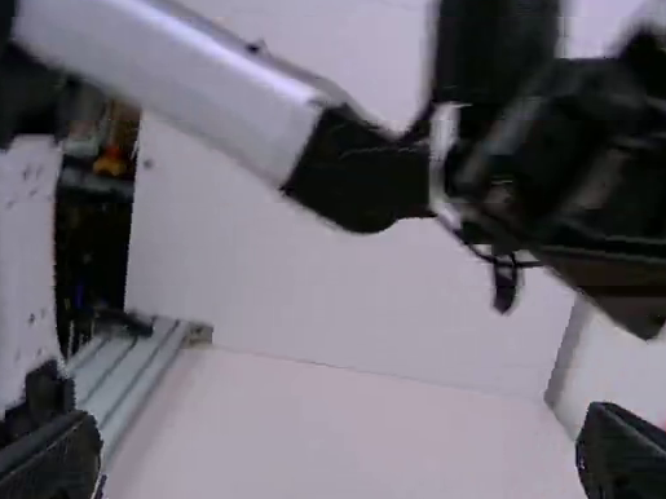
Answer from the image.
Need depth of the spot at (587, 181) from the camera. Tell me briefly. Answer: 6.6 inches.
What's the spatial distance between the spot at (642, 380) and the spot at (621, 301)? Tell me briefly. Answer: Looks like 27.0 inches.
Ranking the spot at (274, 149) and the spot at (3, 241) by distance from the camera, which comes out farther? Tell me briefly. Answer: The spot at (3, 241).
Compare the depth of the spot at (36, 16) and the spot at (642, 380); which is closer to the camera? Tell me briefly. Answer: Going with the spot at (36, 16).
